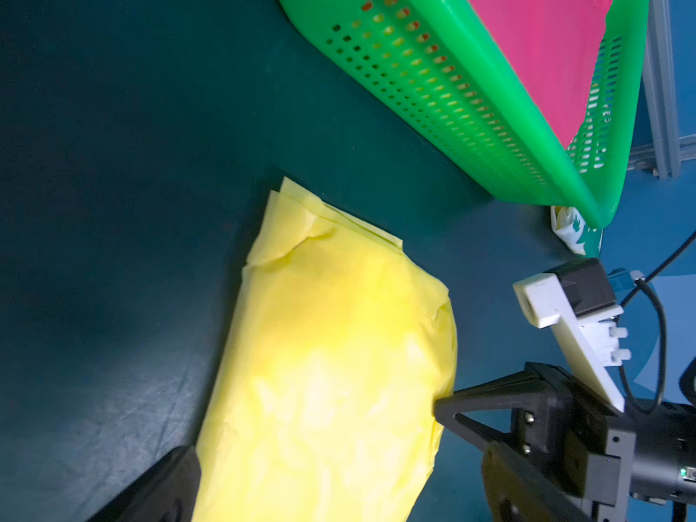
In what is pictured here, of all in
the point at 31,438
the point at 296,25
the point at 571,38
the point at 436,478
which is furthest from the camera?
the point at 436,478

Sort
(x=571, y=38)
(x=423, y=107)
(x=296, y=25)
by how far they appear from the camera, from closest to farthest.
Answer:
(x=296, y=25)
(x=423, y=107)
(x=571, y=38)

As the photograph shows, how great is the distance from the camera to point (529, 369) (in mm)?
228

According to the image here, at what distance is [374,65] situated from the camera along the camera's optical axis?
6.57 inches

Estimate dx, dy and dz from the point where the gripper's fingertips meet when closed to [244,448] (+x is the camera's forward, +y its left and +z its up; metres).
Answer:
(0.055, 0.053, -0.039)

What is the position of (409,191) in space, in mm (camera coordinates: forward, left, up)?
(238, -50, 52)

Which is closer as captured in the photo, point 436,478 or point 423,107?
point 423,107

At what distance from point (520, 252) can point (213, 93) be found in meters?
0.371

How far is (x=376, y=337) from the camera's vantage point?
188mm

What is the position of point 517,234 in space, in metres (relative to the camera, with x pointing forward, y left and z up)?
(0.366, -0.210, 0.030)

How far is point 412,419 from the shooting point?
0.208 metres

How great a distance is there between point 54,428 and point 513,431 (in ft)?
0.863

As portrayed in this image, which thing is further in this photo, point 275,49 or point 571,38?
point 571,38

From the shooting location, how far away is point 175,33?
0.135m

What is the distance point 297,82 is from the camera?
0.172 m

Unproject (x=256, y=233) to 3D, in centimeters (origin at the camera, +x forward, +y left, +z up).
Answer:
(16.2, 5.1, 1.4)

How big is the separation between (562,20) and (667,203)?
65.7cm

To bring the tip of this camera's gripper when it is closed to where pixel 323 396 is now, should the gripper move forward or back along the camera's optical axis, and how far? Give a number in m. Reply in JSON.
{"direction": "forward", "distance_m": 0.075}

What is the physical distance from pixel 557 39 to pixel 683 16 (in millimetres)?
474

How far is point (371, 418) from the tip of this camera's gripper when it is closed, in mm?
105

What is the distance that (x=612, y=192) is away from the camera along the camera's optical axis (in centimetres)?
26.6

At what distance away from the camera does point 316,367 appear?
164mm

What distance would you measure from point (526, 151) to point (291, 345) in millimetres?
177

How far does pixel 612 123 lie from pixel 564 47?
0.108m

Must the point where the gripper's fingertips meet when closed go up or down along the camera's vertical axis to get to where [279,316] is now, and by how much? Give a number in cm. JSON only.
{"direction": "up", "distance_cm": 2.5}

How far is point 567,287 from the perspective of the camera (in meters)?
0.184

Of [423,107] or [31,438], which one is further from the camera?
[423,107]
